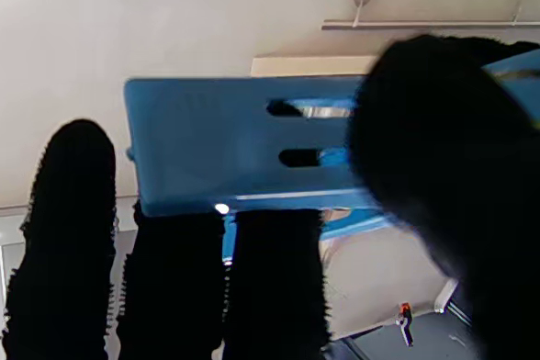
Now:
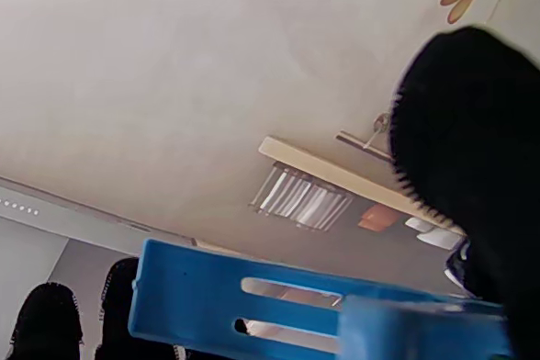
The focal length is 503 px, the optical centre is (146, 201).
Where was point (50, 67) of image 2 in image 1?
[23, 86]
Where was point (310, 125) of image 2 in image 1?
[292, 28]
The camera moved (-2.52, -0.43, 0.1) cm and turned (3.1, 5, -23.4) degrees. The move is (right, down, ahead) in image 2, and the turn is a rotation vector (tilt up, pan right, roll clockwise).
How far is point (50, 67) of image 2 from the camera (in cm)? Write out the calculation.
In image 1: (23, 86)
Lens distortion: small
Corrected for the turn = (23, 86) rotated by (-3.1, -5, 23.4) degrees = (30, 63)
Shift in x = 30 − 50 = -20 px
Pixels from centre = 30 − 146 = -116 px
Depth = (focal length × move right − pixels from centre × move ahead) ÷ shift = (503 × (-2.52) − (-116) × 0.1) ÷ (-20) = (-1267.56 − (-11.6)) ÷ (-20) = -1255.96 ÷ (-20) = 62.8 cm
